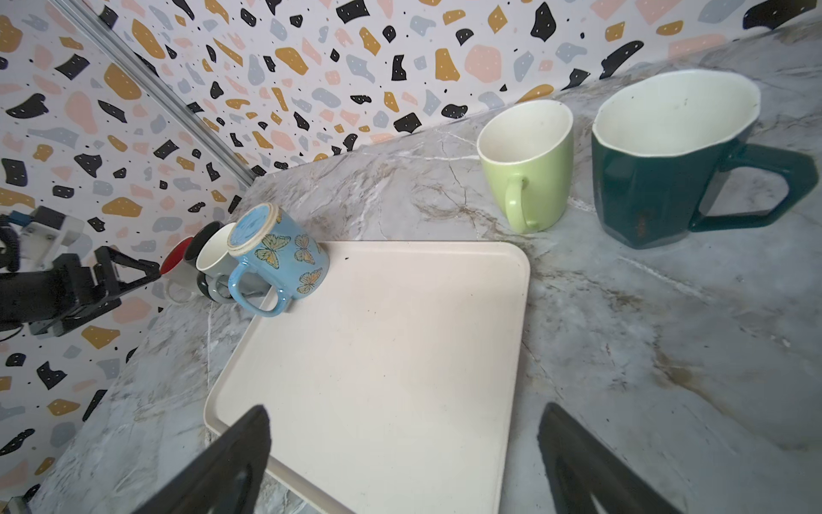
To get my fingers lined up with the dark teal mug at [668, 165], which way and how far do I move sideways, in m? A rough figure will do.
right: 0.16 meters

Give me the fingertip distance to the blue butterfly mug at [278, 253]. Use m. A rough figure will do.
0.33 meters

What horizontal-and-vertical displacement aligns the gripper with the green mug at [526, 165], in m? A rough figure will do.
right: 0.10 meters, up: 0.04 meters

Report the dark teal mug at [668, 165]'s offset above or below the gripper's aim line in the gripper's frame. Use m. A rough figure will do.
up: 0.06 meters

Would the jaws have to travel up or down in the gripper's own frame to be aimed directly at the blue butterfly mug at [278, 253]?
down

